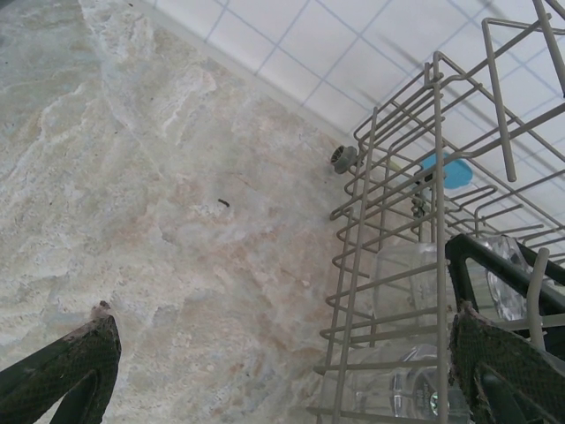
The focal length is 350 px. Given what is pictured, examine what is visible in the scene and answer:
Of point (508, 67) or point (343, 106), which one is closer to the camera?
point (508, 67)

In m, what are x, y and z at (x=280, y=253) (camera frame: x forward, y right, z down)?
(0.345, -0.001, 0.040)

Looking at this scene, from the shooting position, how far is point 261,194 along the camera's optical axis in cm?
36.4

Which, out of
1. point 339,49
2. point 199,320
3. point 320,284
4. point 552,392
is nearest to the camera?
point 552,392

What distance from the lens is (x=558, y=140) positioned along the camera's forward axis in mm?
435

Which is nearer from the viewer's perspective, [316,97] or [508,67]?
[508,67]

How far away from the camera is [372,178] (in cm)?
46.4

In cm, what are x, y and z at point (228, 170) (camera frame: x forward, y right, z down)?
(35.6, -5.5, -4.5)

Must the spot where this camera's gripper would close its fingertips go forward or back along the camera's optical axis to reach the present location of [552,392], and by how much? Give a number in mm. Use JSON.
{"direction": "back", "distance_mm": 34}

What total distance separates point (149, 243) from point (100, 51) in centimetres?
20.2

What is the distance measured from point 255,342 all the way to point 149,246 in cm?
12.1

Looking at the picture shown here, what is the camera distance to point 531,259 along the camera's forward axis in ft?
0.790

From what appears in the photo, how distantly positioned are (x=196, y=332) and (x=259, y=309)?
6.1 centimetres

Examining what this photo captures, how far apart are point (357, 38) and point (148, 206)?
29.5cm

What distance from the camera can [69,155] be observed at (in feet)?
0.926

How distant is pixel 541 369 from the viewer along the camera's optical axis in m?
0.064

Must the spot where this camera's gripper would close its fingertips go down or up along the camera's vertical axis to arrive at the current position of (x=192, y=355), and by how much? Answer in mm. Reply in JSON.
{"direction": "down", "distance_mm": 77}

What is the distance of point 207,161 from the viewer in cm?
34.7

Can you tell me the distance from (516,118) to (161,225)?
0.389 m

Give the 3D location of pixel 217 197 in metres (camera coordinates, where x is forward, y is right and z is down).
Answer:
(0.336, -0.062, -0.016)

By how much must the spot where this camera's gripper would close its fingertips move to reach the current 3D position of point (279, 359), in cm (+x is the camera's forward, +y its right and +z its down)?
(20.5, -0.3, 9.4)

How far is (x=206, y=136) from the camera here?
1.177ft

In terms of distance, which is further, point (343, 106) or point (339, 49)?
point (343, 106)

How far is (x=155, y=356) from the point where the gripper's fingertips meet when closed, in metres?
0.199

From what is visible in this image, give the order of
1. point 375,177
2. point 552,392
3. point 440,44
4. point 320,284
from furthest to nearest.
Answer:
point 375,177 → point 440,44 → point 320,284 → point 552,392

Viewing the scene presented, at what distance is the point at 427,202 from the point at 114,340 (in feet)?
1.361

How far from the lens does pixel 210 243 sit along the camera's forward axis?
1.028ft
